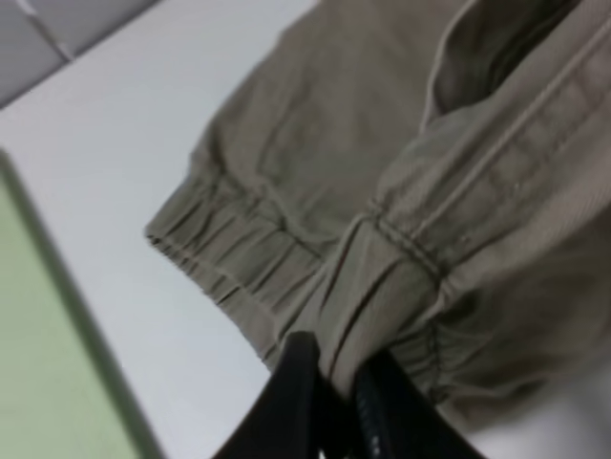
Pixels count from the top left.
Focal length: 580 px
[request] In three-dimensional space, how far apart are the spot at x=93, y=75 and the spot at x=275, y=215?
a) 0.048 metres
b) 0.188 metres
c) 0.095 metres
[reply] b
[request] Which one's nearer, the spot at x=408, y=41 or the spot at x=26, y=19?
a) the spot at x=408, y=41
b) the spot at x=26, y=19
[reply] a
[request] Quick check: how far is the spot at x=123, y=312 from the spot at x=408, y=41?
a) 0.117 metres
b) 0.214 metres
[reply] b
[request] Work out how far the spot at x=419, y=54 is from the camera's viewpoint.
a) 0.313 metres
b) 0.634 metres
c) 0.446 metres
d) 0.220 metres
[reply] a
